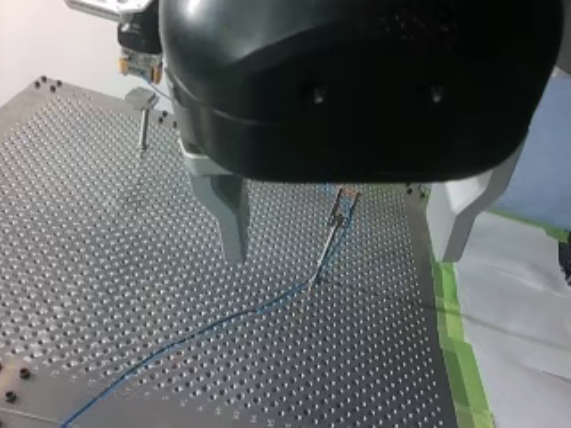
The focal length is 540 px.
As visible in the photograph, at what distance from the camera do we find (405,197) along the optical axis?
3.629 feet

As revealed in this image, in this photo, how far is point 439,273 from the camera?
918mm

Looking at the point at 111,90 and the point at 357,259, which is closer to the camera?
the point at 357,259

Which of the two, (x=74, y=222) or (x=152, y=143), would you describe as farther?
(x=152, y=143)

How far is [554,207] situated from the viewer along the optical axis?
1261 millimetres

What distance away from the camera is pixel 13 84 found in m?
1.631

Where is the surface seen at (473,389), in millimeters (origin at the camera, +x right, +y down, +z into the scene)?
(255, 238, 723)

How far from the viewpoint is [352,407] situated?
0.648m

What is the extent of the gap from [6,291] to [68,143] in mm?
359

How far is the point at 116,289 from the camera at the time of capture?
70.3cm

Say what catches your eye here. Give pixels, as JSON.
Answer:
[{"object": "clipped post", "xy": [336, 229]}, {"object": "blue cable", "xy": [211, 327]}]

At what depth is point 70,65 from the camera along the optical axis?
5.142ft

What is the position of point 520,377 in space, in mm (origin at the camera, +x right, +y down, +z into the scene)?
(339, 236, 772)

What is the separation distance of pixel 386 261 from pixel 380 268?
1.00 inches

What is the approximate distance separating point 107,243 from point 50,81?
505 mm

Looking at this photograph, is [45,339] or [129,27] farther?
[129,27]

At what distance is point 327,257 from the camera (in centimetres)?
87.6

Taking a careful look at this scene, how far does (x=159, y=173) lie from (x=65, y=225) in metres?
0.210
